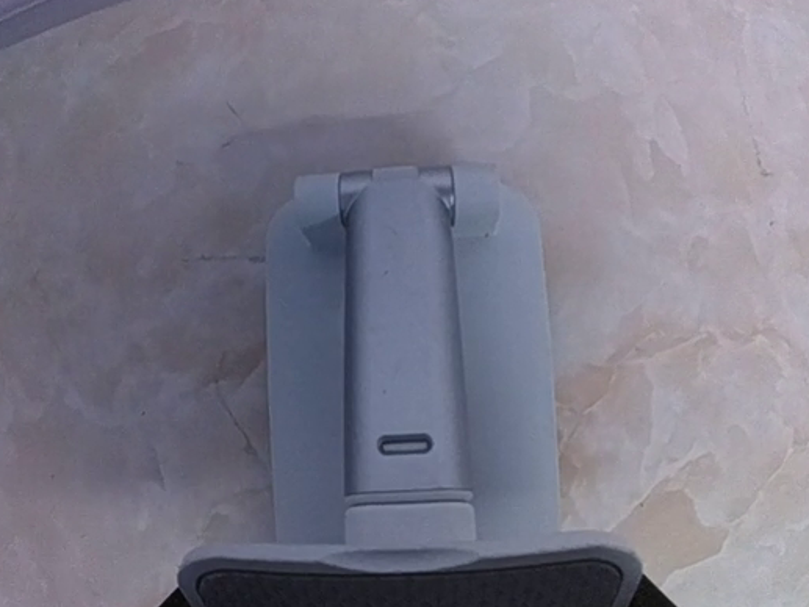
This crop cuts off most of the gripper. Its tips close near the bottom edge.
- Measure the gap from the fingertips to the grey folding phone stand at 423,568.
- The grey folding phone stand at 423,568 is 40 millimeters away.
